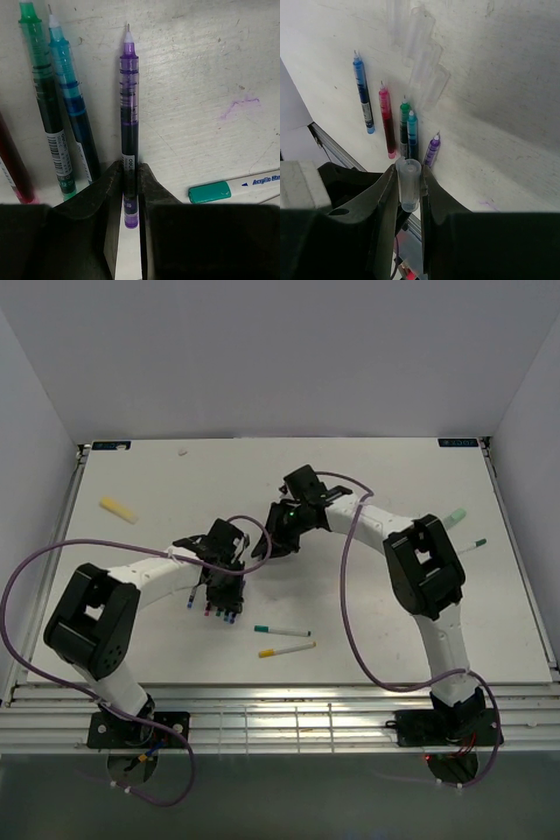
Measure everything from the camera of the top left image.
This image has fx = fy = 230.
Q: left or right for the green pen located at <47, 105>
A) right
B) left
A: B
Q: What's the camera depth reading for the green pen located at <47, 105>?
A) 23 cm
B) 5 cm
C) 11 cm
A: C
